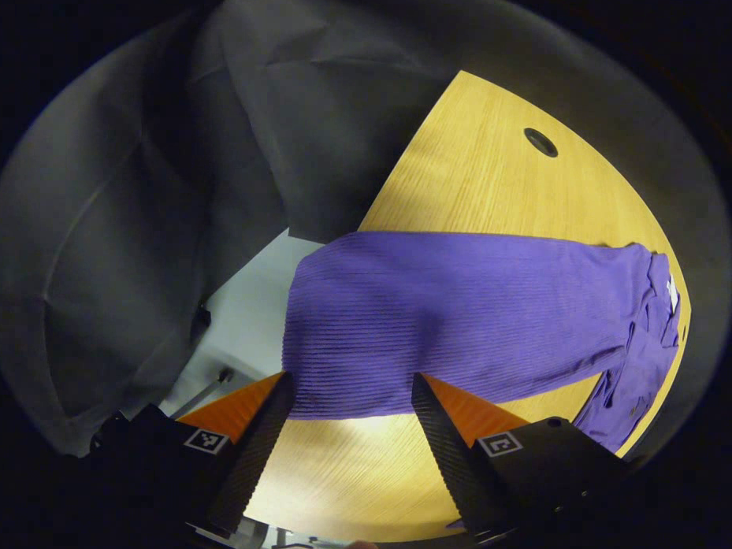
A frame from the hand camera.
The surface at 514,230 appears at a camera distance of 19.9 centimeters.
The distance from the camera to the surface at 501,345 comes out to 16.1 centimeters.
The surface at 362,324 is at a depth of 15.6 centimeters.
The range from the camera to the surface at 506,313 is 16.8 centimeters.
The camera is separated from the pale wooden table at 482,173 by 21.2 centimeters.
